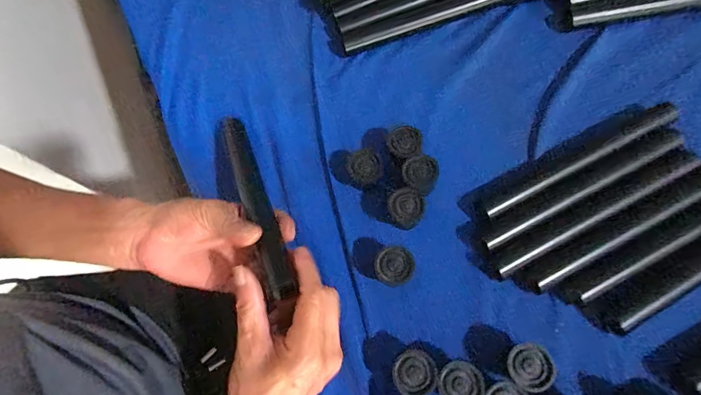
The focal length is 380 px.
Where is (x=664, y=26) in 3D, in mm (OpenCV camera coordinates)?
(346, -188, 418)

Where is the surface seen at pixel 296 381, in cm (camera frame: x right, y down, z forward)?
(-3.7, 12.7, 26.4)

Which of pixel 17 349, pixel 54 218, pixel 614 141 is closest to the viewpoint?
pixel 17 349

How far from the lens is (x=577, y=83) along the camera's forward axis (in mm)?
408

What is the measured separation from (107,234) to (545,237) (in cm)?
38.7

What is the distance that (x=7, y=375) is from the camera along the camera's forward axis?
0.227 meters

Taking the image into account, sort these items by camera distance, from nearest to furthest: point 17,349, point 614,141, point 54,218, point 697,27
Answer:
1. point 17,349
2. point 54,218
3. point 614,141
4. point 697,27

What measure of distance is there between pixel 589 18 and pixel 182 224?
0.483m

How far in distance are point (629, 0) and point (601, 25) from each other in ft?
0.148

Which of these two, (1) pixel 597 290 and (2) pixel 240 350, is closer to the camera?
(2) pixel 240 350

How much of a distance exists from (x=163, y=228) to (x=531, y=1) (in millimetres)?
467

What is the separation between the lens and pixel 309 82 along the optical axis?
0.449 m

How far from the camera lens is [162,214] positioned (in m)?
0.330

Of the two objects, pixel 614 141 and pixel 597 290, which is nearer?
pixel 597 290

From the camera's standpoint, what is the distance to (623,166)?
0.361 metres

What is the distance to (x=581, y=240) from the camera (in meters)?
0.341

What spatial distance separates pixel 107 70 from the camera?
4.097ft

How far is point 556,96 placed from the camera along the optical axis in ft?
1.335

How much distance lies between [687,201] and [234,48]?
51.4cm

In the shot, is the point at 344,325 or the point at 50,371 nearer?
the point at 50,371

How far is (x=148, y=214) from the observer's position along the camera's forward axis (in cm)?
33.3

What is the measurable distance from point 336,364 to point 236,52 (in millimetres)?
392

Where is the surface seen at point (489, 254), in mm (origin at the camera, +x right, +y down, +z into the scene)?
(127, 52, 347)
